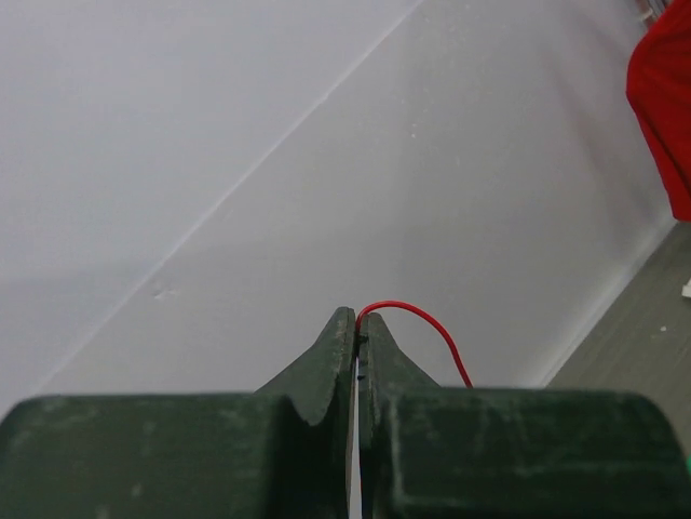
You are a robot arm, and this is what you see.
| sensor-to-pixel [201, 300] distance (cm) | 61 |
| Distance (pixel [209, 301], pixel [323, 121]) (cm) | 28 |
| depth excess of pixel [217, 180] over pixel [580, 460] (cm) | 57 |
| dist pixel [308, 296] to pixel [160, 141] (cm) | 27 |
